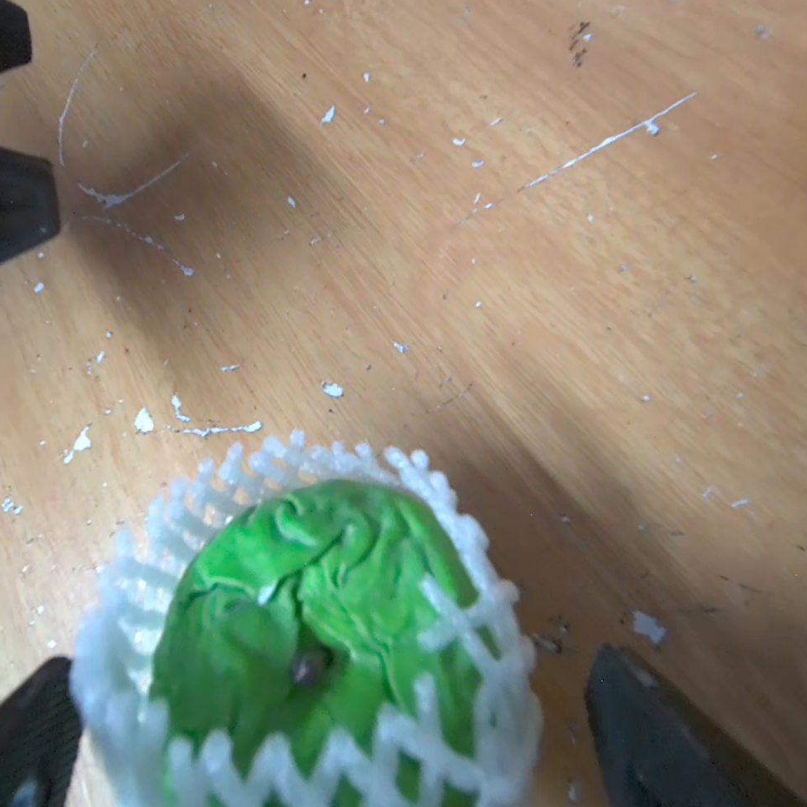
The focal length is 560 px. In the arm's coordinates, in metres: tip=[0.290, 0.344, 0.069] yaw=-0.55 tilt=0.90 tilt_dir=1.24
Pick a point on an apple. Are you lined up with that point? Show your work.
Apple: at (294, 604)
Going straight down, the gripper lands at: (329, 681)
Error right in the picture ≈ -0.004 m
Error up in the picture ≈ 0.012 m
Picture right, in the arm's axes = (cos(yaw), sin(yaw)) = (cos(-0.55), sin(-0.55)) = (0.853, -0.523)
Picture up, in the arm's axes = (-sin(yaw), cos(yaw)) = (0.523, 0.853)
Move = error right * picture right + error up * picture up = -0.004 * (0.853, -0.523) + 0.012 * (0.523, 0.853) = (0.003, 0.012) m
Target = tip + move = (0.290, 0.344) + (0.003, 0.012) = (0.293, 0.356) m
Distance to move = sqrt(0.003^2 + 0.012^2) = 0.012 m
Lined up (within 0.02 m)? 0.012 < 0.02, so yes
